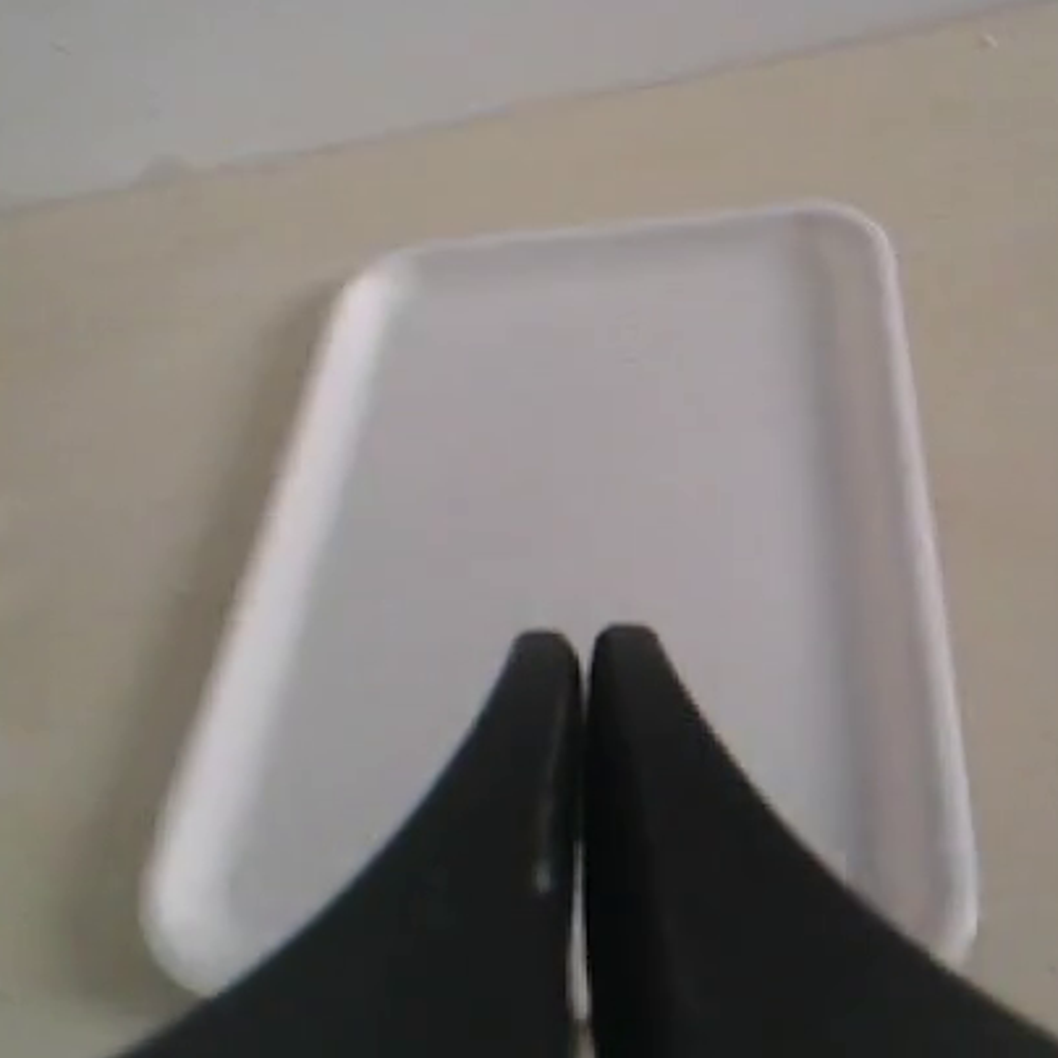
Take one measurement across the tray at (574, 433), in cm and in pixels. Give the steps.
Actual size ≈ 20.2 cm
Edge pixels: (237, 609), (938, 579)
Size in the image = √((938 - 237)² + (609 - 579)²) = 702 px
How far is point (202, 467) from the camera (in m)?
0.440
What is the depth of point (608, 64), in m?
0.533
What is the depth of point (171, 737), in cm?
36.3
